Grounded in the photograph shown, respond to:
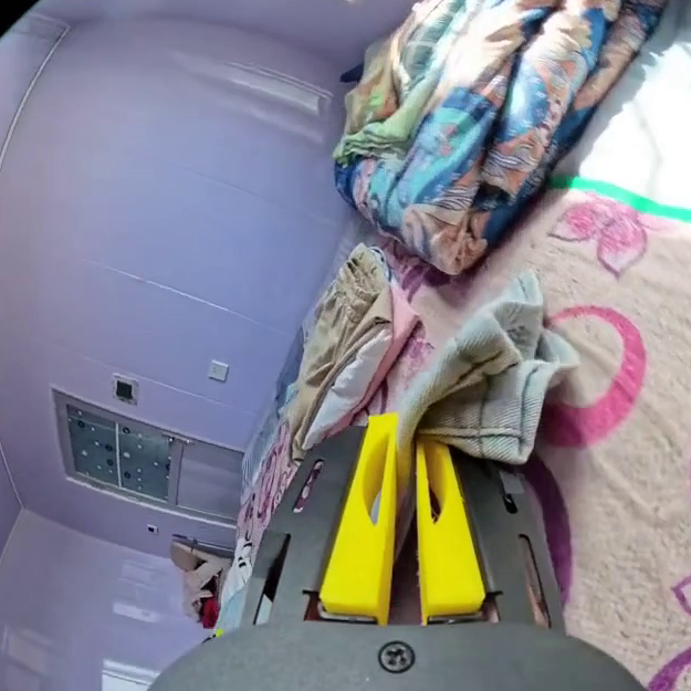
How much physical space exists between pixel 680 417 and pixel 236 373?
1.829m

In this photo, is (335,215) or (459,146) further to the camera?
(335,215)

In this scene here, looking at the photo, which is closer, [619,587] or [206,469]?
[619,587]

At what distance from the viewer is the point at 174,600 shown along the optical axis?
203.9 centimetres

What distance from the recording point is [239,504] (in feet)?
7.188

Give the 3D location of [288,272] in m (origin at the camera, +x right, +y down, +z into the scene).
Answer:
(-0.287, -0.364, 1.562)

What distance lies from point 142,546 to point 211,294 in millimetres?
2526

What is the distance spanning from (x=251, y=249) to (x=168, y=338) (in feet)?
2.165

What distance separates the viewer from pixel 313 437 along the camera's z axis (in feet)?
1.778

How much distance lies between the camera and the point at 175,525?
217.2cm

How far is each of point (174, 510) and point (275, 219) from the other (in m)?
2.260

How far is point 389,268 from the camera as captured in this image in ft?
2.101

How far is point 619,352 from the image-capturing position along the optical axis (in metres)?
0.164

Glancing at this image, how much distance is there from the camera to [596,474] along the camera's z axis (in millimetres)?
143

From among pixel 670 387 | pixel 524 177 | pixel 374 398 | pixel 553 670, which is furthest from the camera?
pixel 374 398

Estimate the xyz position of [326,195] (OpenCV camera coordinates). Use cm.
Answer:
(-10.6, -71.4, 144.0)

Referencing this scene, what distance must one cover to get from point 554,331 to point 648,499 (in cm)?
15.8

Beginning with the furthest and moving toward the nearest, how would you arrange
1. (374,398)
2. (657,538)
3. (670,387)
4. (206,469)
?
(206,469) → (374,398) → (670,387) → (657,538)

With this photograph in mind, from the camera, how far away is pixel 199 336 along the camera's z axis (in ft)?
5.365

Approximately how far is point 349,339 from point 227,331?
1.313 metres

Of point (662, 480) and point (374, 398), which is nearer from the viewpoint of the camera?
point (662, 480)

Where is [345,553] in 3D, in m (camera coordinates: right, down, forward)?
(-0.001, 0.045, 0.059)

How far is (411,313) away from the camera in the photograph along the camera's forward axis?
457 millimetres
